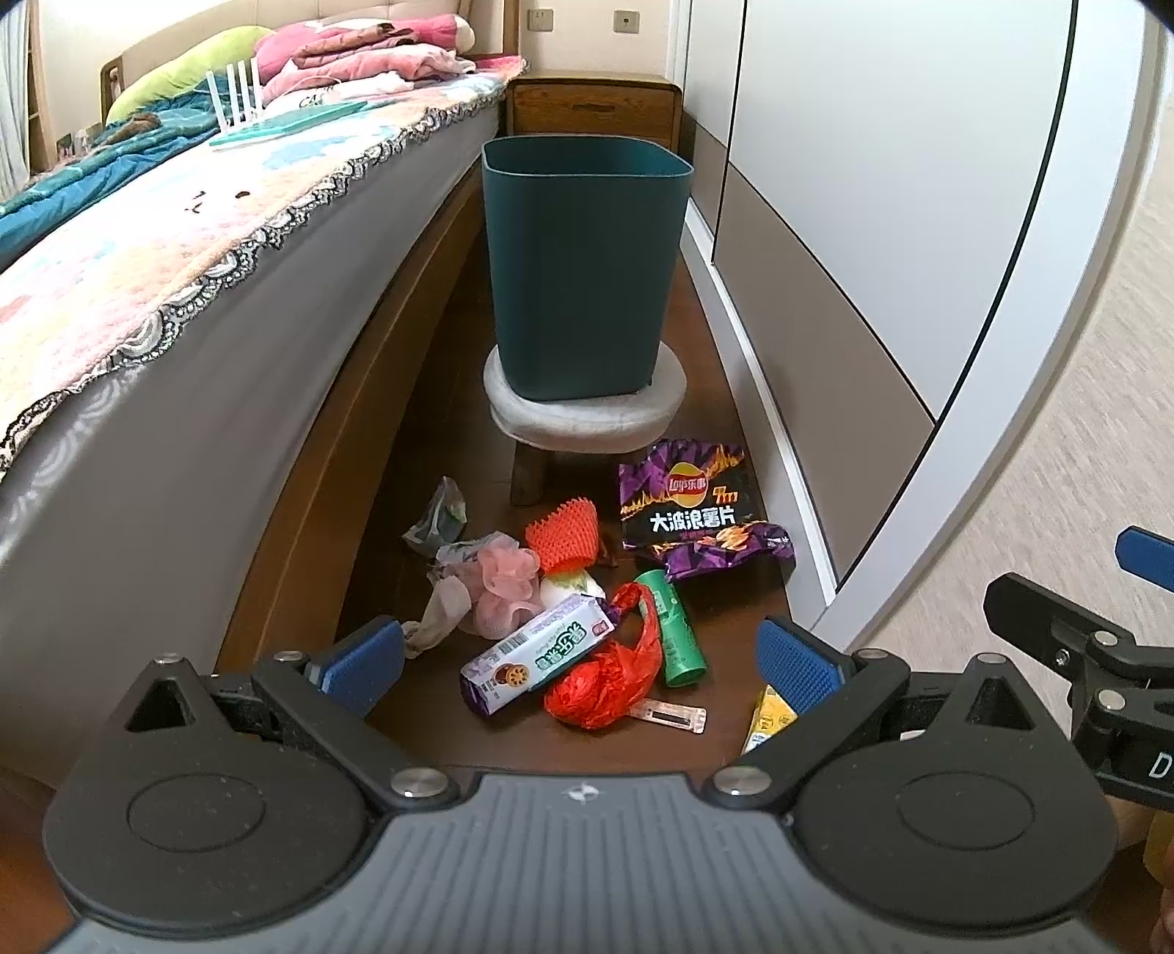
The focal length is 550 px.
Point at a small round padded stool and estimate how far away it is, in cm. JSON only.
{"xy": [584, 412], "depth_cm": 66.2}
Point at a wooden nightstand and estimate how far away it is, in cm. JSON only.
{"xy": [595, 107], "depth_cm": 125.5}
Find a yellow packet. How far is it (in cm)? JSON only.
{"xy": [771, 716], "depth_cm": 52.1}
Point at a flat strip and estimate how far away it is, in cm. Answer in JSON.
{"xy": [672, 714], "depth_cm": 56.4}
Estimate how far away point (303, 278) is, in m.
0.41
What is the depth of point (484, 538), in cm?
74.0
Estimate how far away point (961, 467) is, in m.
0.34
